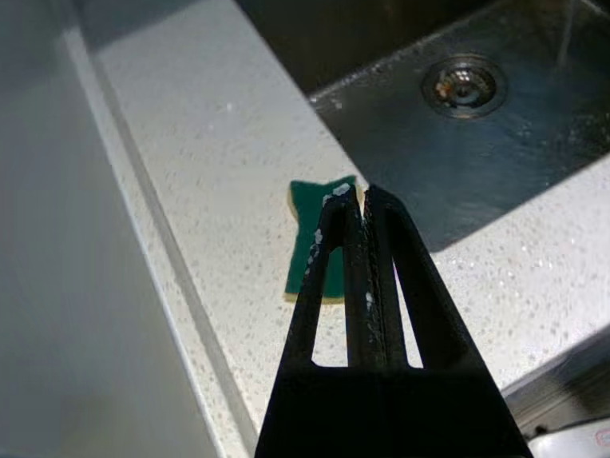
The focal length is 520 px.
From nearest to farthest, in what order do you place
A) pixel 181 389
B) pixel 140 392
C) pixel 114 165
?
1. pixel 140 392
2. pixel 181 389
3. pixel 114 165

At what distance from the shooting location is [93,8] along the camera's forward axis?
1.959ft

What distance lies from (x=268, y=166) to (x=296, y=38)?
326 mm

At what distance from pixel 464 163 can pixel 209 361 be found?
1.555ft

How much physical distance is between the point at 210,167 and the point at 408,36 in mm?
459

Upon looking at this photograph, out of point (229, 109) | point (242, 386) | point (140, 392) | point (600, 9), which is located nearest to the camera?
point (140, 392)

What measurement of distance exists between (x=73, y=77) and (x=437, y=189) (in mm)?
430

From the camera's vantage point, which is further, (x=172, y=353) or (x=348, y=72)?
(x=348, y=72)

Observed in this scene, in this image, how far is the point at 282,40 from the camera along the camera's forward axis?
681mm

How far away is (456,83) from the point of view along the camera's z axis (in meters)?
0.737

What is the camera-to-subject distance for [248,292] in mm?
377

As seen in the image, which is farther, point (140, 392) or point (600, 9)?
point (600, 9)

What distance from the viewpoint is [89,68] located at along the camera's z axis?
511mm

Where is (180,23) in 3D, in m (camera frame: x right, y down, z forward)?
(-0.133, -0.220, 0.558)

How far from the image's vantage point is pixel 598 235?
35.3 cm

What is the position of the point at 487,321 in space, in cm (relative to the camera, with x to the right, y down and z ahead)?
(11.8, 6.0, 33.5)

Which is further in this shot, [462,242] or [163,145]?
[163,145]

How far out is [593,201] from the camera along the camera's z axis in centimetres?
36.7

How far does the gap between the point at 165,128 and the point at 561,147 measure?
488 mm

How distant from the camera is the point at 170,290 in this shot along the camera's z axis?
34.1 centimetres

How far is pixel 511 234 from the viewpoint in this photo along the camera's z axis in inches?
14.37

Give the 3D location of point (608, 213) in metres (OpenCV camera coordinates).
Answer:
(0.213, -0.011, 0.360)

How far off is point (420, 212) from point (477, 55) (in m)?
0.280
